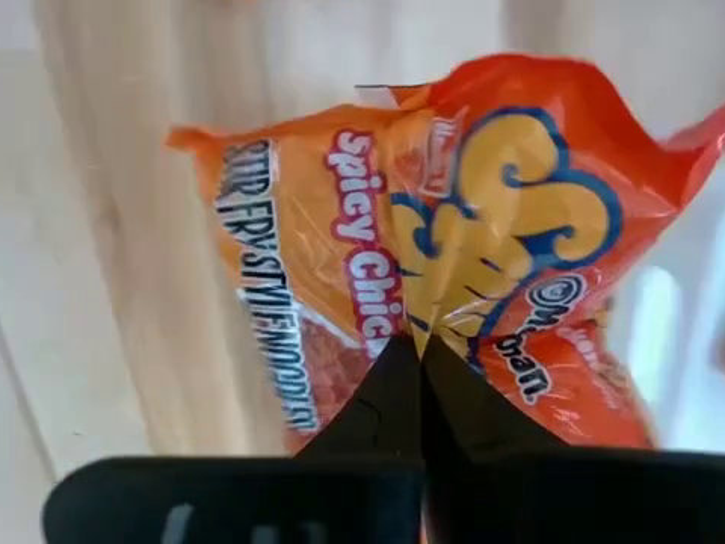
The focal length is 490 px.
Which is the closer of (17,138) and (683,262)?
(17,138)

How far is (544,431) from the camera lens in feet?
0.21

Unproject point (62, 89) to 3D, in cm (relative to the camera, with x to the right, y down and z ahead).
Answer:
(-10.9, -6.6, 17.4)

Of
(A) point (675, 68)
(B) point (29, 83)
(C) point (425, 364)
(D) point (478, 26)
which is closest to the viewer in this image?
(C) point (425, 364)

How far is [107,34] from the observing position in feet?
0.56

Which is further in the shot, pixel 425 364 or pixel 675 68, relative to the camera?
pixel 675 68

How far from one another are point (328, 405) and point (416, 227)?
1.88 inches

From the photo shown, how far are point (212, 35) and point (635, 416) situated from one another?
0.18m

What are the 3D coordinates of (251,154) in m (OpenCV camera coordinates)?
(-0.024, -0.026, 0.107)

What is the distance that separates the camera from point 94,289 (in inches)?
7.89

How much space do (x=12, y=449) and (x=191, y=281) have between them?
11.3 centimetres

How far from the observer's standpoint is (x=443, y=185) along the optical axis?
100 mm

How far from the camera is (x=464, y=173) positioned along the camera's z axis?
9.9cm

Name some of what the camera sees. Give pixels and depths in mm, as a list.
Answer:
- orange-red packet (476, 241): 102 mm

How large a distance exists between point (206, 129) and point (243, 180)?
96 mm

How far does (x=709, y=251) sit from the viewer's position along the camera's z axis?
0.27 m

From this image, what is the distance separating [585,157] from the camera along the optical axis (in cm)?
9.8

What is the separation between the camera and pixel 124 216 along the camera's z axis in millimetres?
194
